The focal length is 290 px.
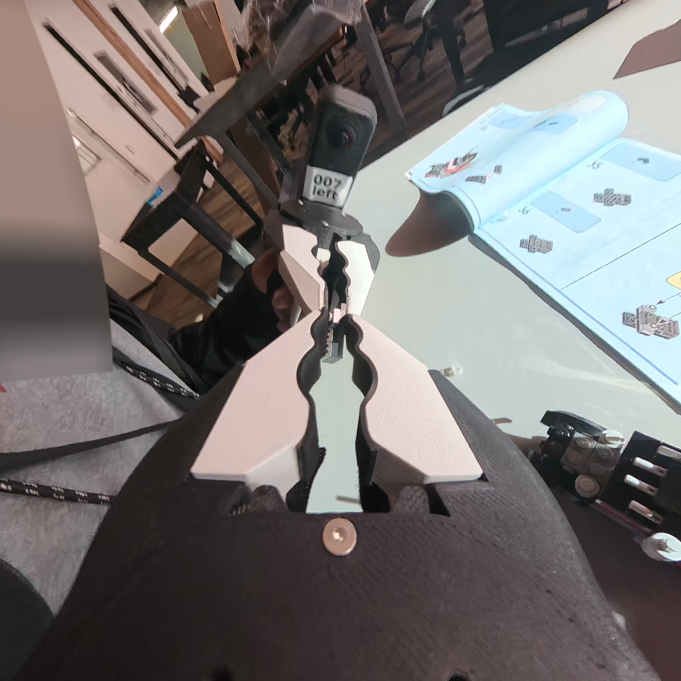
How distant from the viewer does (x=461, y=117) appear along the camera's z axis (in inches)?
15.09

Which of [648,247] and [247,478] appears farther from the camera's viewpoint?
[648,247]

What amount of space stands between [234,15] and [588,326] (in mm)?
7435

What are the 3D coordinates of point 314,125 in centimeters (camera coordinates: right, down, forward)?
(-1.9, -16.1, 21.3)

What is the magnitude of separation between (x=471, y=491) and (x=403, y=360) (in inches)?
1.84

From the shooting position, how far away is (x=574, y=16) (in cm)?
86.6

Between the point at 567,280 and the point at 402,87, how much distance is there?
3337 millimetres

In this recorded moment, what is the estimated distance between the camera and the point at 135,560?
0.05 metres

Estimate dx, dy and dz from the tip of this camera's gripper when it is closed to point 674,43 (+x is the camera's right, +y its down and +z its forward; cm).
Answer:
(29.9, -25.0, 10.2)

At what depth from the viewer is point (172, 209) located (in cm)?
138.1

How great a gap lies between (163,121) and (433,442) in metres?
6.35

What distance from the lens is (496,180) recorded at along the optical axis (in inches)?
9.81

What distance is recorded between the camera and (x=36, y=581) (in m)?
0.16

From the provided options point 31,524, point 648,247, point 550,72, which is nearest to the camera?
point 31,524

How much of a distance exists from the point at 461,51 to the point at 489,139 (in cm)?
301.1

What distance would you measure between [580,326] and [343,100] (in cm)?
22.2

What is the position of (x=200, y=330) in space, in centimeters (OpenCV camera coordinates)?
(-19.0, -1.4, 38.7)

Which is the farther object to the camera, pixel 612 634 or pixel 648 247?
pixel 648 247

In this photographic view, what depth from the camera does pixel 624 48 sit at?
0.28 metres

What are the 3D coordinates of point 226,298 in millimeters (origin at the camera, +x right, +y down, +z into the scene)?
(-146, -54, 365)

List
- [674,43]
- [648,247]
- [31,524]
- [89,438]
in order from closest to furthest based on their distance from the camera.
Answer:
1. [31,524]
2. [648,247]
3. [89,438]
4. [674,43]

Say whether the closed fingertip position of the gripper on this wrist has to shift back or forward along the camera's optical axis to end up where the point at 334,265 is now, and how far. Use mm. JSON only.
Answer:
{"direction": "forward", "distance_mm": 67}

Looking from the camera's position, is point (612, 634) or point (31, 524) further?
point (31, 524)

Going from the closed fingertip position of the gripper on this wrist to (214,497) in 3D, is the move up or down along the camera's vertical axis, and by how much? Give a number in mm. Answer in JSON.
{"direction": "down", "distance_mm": 47}

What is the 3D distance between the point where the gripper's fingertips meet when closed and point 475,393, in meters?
0.12

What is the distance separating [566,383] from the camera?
176mm

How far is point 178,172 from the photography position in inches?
68.99
